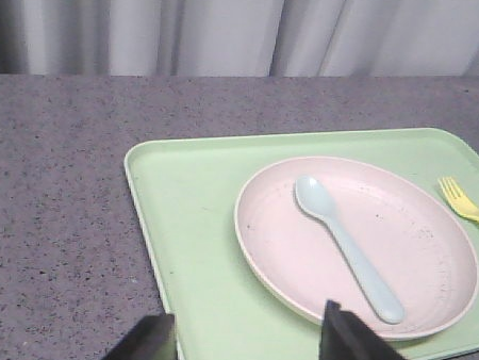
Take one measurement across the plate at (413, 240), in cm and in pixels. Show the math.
Real span ≈ 19.4 cm
Opposite edges: (234, 217), (478, 274)
Span in the image = √((478 − 234)² + (274 − 217)²) = 251 px
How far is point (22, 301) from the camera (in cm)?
34.8
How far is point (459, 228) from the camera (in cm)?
44.0
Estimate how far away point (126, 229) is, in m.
0.41
